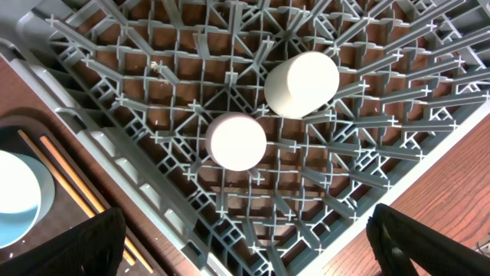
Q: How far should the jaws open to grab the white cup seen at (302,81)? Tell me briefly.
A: Best guess: 2.4in.
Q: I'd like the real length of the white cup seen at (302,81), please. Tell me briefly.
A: Probably 3.6in.
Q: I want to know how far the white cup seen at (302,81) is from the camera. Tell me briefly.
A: That's 10.1in.
